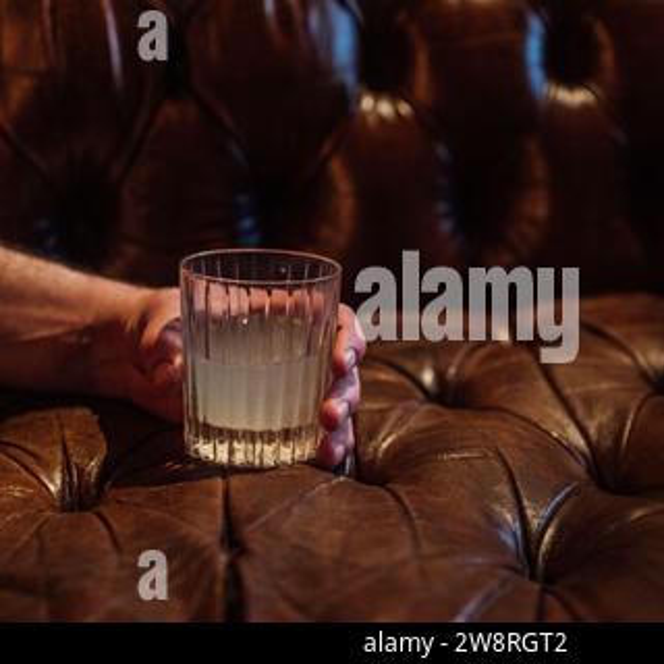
the fluted glass tumbler - width: 3 inches
length (the fluted glass tumbler): 4 inches
camera depth of the fluted glass tumbler: 36 inches
